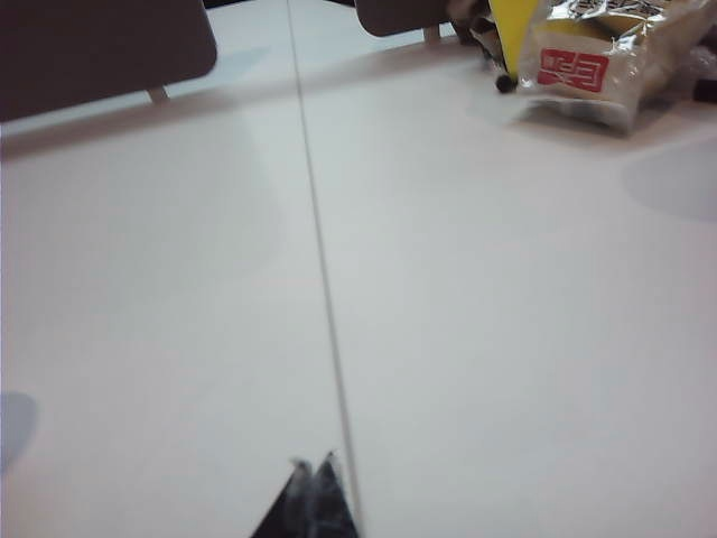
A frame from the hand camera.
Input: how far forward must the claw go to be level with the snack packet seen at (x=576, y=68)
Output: 15.0 in
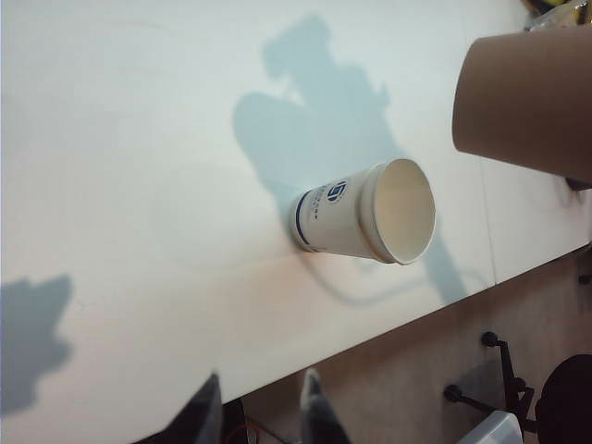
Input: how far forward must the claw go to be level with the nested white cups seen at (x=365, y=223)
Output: 7.1 in
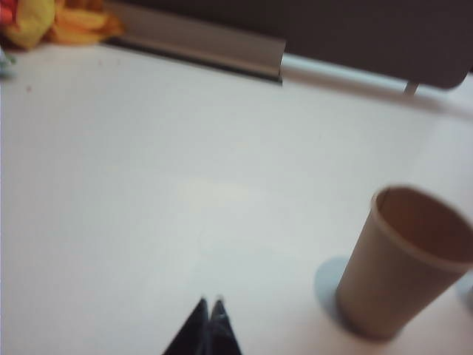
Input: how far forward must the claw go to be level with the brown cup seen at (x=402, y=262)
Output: 3.5 in
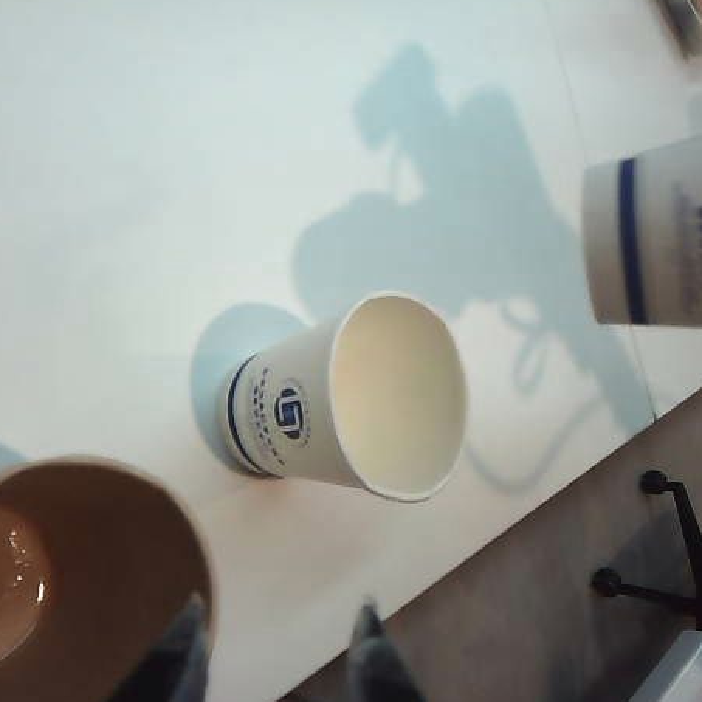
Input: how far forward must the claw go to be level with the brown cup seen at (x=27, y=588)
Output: 4.0 in
